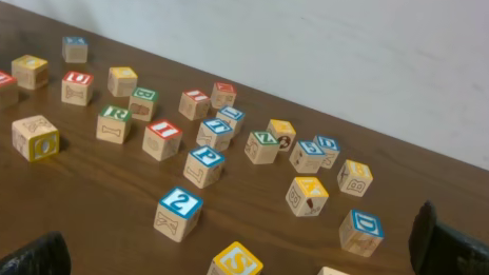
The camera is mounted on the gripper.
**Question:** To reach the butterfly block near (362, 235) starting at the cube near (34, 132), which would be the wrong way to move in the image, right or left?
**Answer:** left

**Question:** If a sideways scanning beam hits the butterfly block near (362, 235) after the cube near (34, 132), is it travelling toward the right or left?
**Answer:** right

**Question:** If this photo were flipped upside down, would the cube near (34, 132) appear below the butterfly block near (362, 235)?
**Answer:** yes

